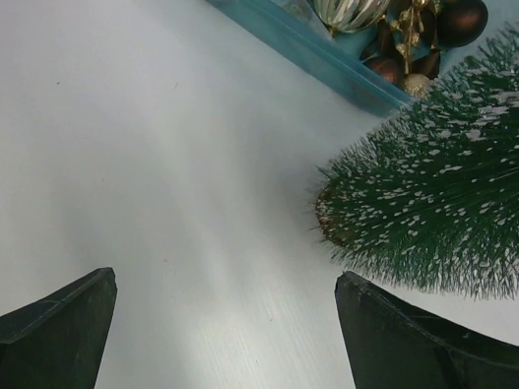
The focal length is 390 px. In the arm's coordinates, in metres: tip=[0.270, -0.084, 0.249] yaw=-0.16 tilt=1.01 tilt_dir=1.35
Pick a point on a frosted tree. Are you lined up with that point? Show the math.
Frosted tree: at (424, 204)
Going straight down, the gripper lands at: (205, 283)
Error right in the image ≈ 0.103 m
Error up in the image ≈ 0.038 m
Image right, in the arm's axes = (cos(yaw), sin(yaw)) = (cos(-0.16), sin(-0.16)) = (0.987, -0.159)
Image up, in the arm's axes = (-sin(yaw), cos(yaw)) = (0.159, 0.987)
Move = error right × image right + error up × image up = 0.103 × (0.987, -0.159) + 0.038 × (0.159, 0.987) = (0.108, 0.021) m
Target = tip + move = (0.270, -0.084) + (0.108, 0.021) = (0.378, -0.063) m
Distance to move = √(0.108² + 0.021²) = 0.110 m
Lined up (within 0.02 m)? 0.110 ≥ 0.02, so no
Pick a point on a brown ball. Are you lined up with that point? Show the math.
Brown ball: at (462, 20)
Going straight down, the gripper lands at: (205, 283)
Error right in the image ≈ 0.260 m
Error up in the image ≈ 0.265 m
Image right, in the arm's axes = (cos(yaw), sin(yaw)) = (cos(-0.16), sin(-0.16)) = (0.987, -0.159)
Image up, in the arm's axes = (-sin(yaw), cos(yaw)) = (0.159, 0.987)
Move = error right × image right + error up × image up = 0.260 × (0.987, -0.159) + 0.265 × (0.159, 0.987) = (0.299, 0.220) m
Target = tip + move = (0.270, -0.084) + (0.299, 0.220) = (0.569, 0.136) m
Distance to move = √(0.299² + 0.220²) = 0.371 m
Lined up (within 0.02 m)? 0.371 ≥ 0.02, so no
